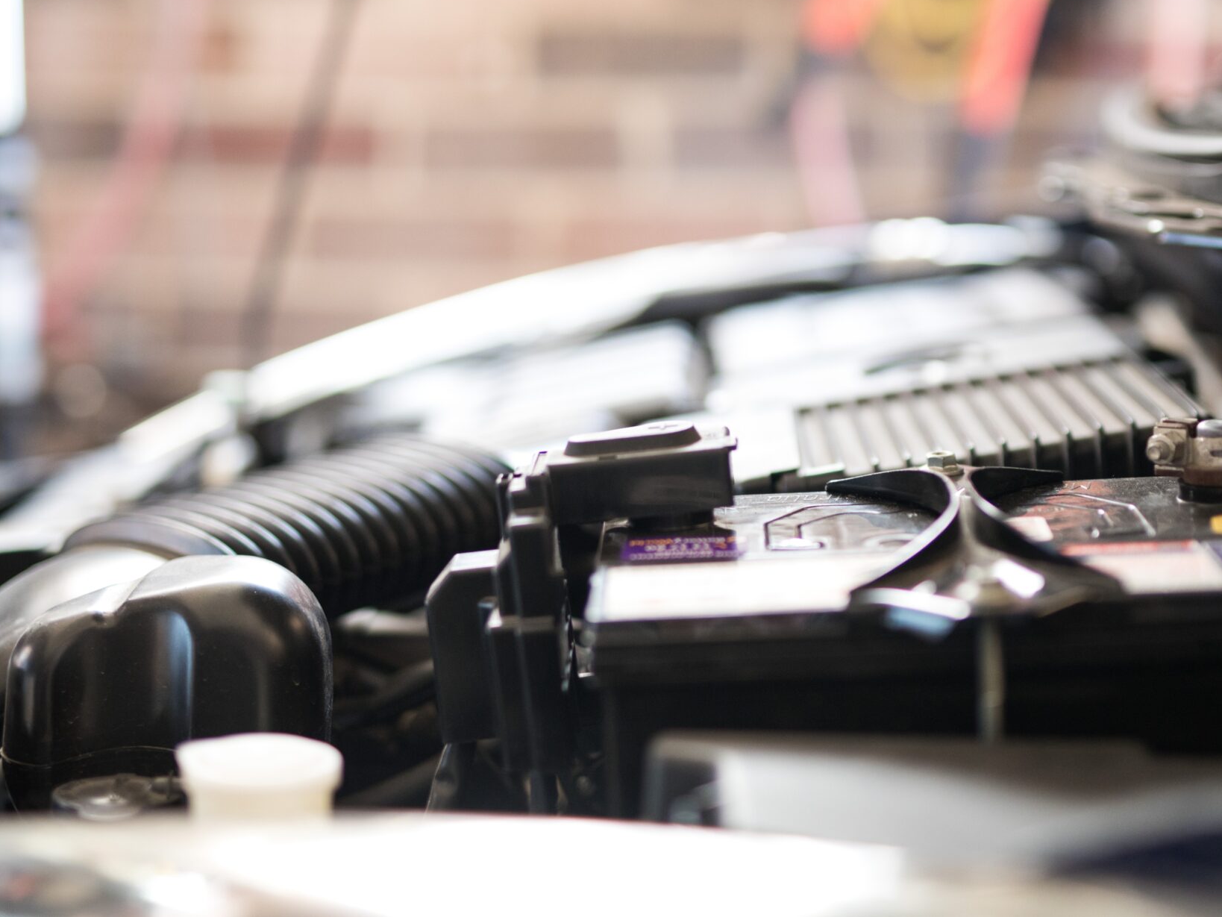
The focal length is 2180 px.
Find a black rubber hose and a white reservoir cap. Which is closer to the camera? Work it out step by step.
Black rubber hose: at (332, 516), depth ≈ 85.1 cm
White reservoir cap: at (259, 776), depth ≈ 61.9 cm
Depths: 61.9 < 85.1
Closer: white reservoir cap
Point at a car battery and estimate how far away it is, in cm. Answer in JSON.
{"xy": [1060, 669], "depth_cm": 60.3}
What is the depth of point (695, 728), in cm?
61.2
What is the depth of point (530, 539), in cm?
66.4
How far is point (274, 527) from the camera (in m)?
0.836
